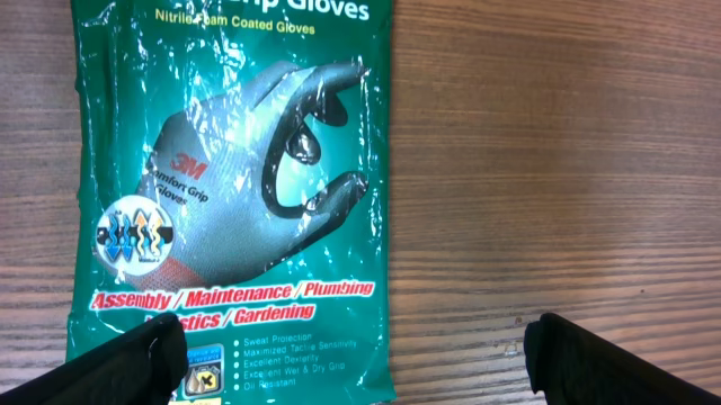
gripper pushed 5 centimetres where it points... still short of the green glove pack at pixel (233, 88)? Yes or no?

yes

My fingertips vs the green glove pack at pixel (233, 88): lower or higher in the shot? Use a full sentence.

In the shot, the fingertips appear lower than the green glove pack at pixel (233, 88).

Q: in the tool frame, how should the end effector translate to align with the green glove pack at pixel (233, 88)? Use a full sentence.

To aim the arm at the green glove pack at pixel (233, 88), jog it 5.3 centimetres left and 4.8 centimetres up.

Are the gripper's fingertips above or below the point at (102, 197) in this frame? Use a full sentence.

In the frame, the gripper's fingertips are below the point at (102, 197).

